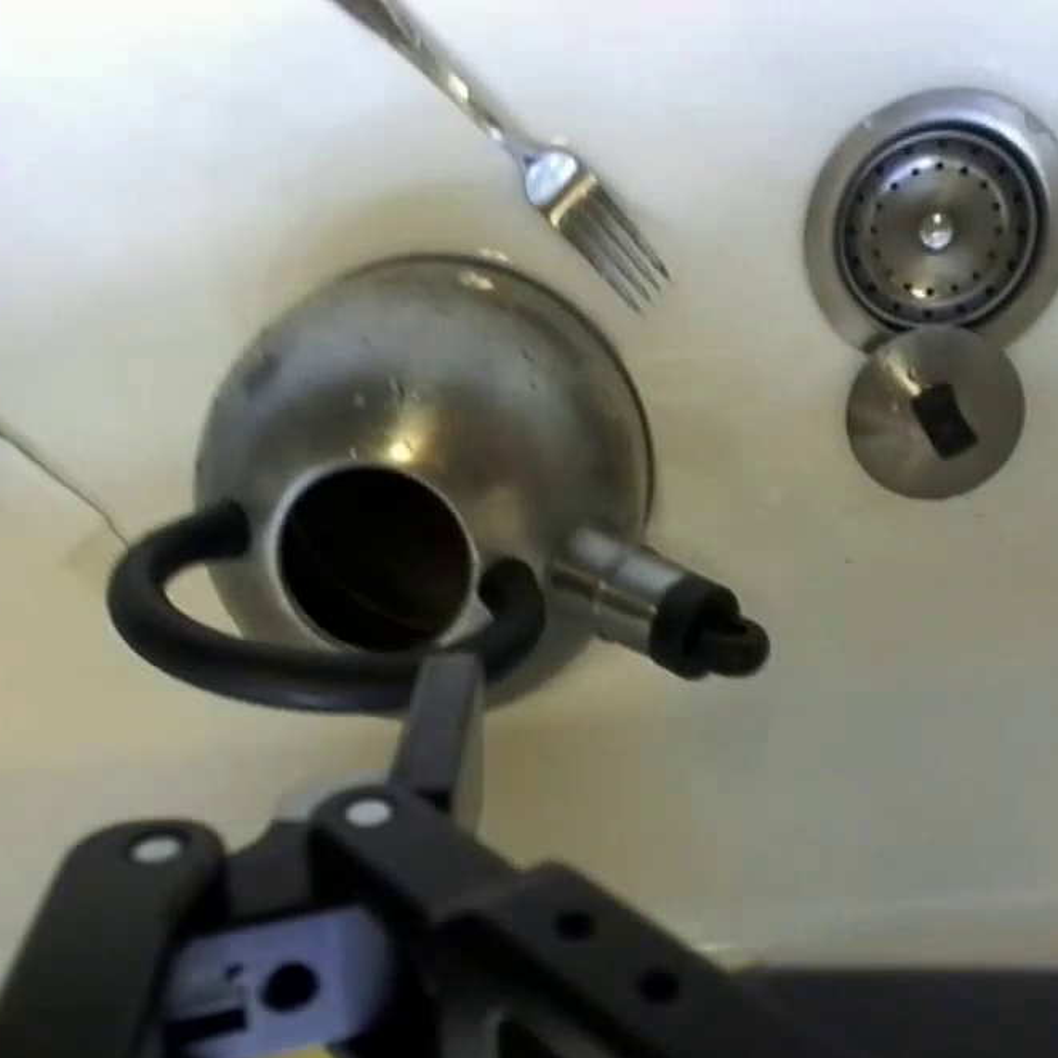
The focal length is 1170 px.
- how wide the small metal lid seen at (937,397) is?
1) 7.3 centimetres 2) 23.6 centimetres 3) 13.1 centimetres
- 1
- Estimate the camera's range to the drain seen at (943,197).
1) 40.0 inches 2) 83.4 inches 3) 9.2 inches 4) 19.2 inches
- 4
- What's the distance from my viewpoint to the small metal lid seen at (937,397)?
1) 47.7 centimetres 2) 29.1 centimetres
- 1
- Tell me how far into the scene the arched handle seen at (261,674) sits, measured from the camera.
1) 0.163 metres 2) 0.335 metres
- 2
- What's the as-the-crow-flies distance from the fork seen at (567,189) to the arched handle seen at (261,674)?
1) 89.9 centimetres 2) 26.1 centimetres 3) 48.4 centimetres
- 2
